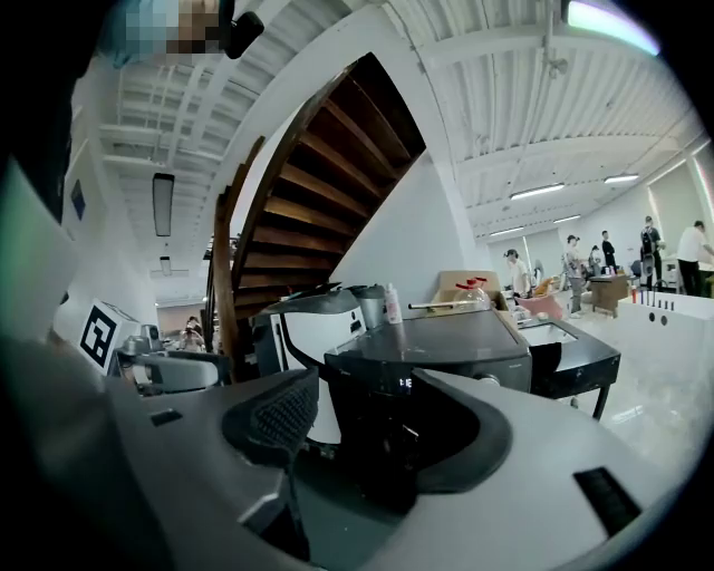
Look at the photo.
<question>Give me the depth of point [405, 243].</question>
<answer>Approximately 1.82 m</answer>
<question>Out of point [432, 226] and point [498, 338], which is closer in?</question>
<answer>Point [498, 338]</answer>
<question>Length of the straight line joining point [455, 253] and point [432, 226]?</question>
<answer>Approximately 0.38 m</answer>
<question>Camera-to-point [245, 193] range?</question>
<answer>Approximately 1.31 m</answer>
<question>How far into the scene is point [280, 344], counting from the camera?</question>
<answer>Approximately 0.85 m</answer>
<question>Depth comparison between point [356, 265] and point [455, 253]: which is farther?</question>
<answer>Point [356, 265]</answer>
